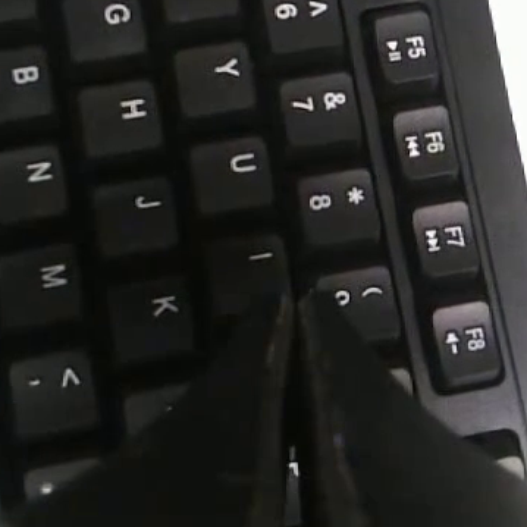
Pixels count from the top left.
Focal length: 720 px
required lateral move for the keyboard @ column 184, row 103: Left.
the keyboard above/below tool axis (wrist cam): 3.9 cm up.
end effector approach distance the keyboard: 3.4 cm.
